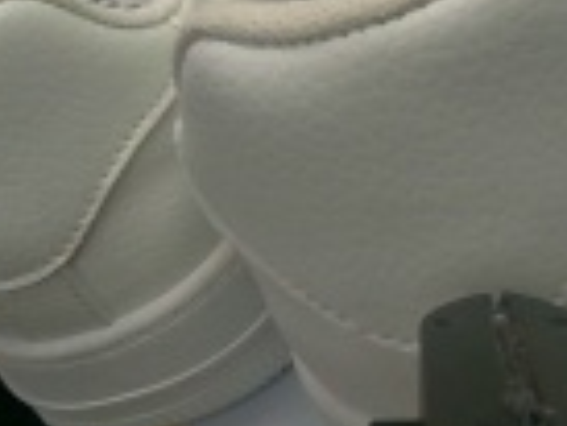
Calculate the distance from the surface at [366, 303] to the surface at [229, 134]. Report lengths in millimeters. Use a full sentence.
In the real scene, the surface at [366, 303] and the surface at [229, 134] are separated by 31 millimeters, point to point.

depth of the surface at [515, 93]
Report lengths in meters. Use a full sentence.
From where the picture was taken, the surface at [515, 93] is about 0.104 meters away.

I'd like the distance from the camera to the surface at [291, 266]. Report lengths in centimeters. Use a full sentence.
The surface at [291, 266] is at a depth of 12.6 centimeters.

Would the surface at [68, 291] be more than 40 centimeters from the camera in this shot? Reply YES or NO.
NO.

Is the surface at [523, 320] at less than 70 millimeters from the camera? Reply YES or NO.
NO.

